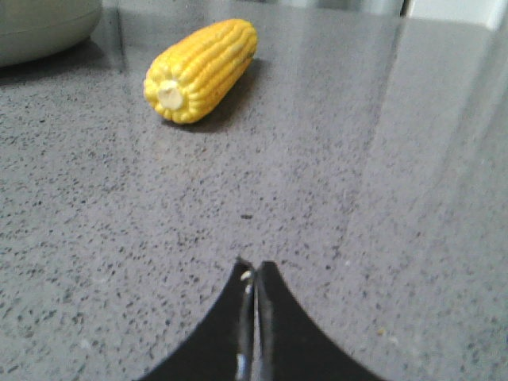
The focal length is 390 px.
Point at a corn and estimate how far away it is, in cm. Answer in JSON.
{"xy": [189, 78], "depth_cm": 24.9}
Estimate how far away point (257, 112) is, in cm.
30.4
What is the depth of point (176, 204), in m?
0.207
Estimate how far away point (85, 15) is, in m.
0.340
